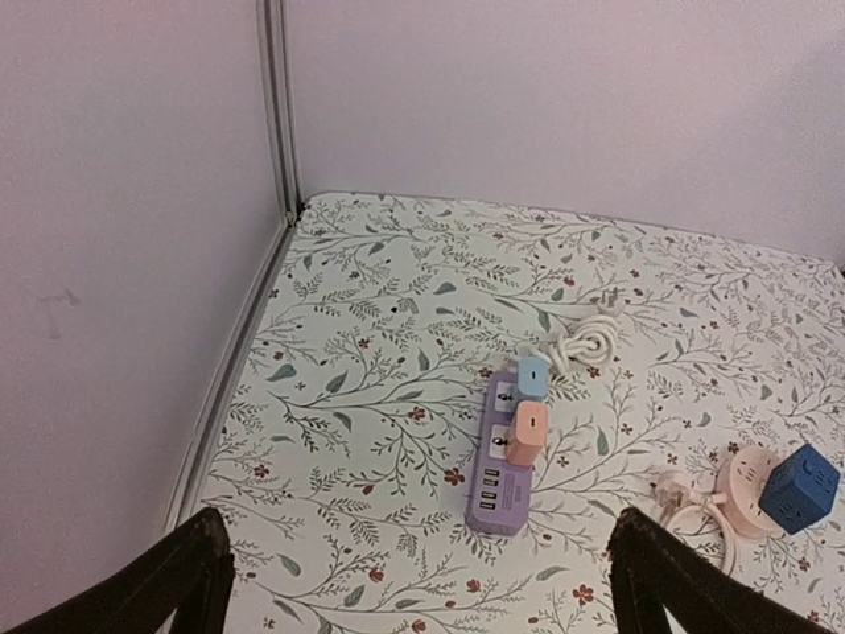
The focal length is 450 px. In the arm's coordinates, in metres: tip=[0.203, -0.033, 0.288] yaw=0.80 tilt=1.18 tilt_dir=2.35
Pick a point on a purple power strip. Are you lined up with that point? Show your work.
Purple power strip: at (499, 498)
Going straight down, the gripper lands at: (398, 619)
Gap right in the picture ≈ 0.083 m
Gap up in the picture ≈ 0.100 m
Picture right, in the arm's axes = (cos(yaw), sin(yaw)) = (cos(0.80), sin(0.80)) = (0.697, 0.717)
Picture up, in the arm's axes = (-sin(yaw), cos(yaw)) = (-0.717, 0.697)
Move = gap right × picture right + gap up × picture up = 0.083 × (0.697, 0.717) + 0.100 × (-0.717, 0.697) = (-0.014, 0.129) m
Goal = tip + move = (0.203, -0.033) + (-0.014, 0.129) = (0.189, 0.096) m
Length of the move = √((-0.014)² + 0.129²) = 0.130 m
Lined up (within 0.02 m)? 0.130 ≥ 0.02, so no
